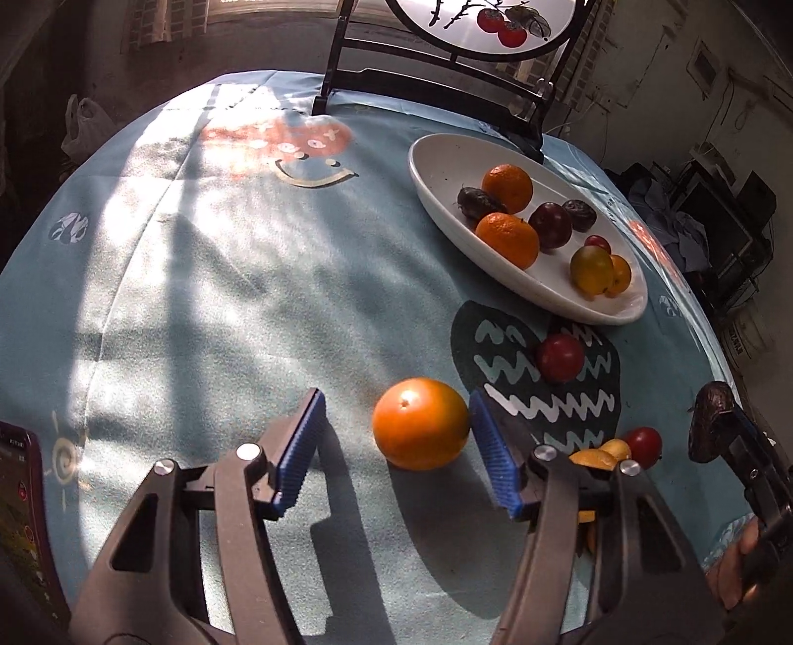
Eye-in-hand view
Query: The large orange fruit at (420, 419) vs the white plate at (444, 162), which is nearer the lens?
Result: The large orange fruit is closer.
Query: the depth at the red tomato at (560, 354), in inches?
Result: 6.1 in, roughly.
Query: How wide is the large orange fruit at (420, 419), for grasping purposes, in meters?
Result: Maybe 0.036 m.
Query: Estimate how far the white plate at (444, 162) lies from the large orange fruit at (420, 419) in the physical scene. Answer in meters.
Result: It's about 0.262 m.
